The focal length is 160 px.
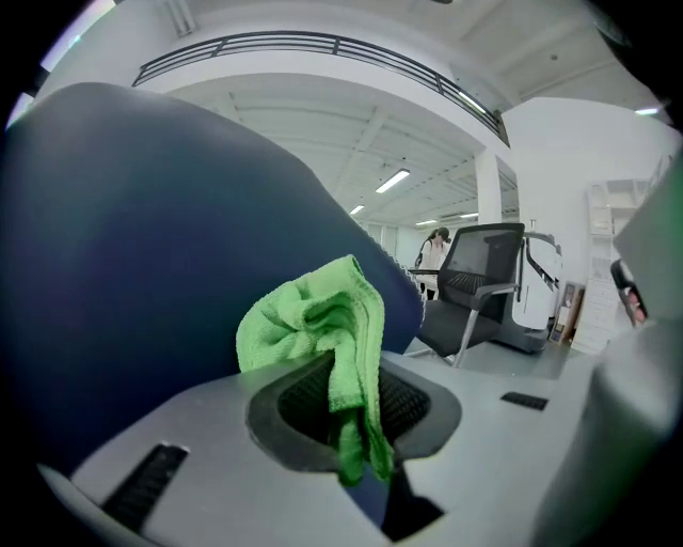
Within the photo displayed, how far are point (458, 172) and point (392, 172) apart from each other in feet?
4.521

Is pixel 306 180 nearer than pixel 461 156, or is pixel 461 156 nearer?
pixel 306 180

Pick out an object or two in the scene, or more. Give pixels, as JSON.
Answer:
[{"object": "cloth", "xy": [319, 319]}]

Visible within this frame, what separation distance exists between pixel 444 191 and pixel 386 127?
2.704m

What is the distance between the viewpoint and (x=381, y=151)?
7.936ft

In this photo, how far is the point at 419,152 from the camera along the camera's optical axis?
2.267 m

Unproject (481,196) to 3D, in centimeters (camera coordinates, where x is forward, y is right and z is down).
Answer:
(166.0, 185.5, -105.4)

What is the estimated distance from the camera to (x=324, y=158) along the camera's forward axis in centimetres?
276.3

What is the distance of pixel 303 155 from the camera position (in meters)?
2.640

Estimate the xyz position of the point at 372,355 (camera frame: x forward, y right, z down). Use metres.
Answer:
(0.085, 0.016, 0.046)

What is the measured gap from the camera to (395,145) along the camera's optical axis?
7.270 ft

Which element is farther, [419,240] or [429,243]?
[419,240]

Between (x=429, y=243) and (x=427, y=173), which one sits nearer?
(x=429, y=243)

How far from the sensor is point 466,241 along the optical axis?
2.999 ft

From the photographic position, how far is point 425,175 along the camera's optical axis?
3.047 metres

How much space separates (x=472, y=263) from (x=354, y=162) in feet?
8.945

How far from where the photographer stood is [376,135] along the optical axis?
201.1 centimetres

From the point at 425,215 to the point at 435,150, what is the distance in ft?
10.078
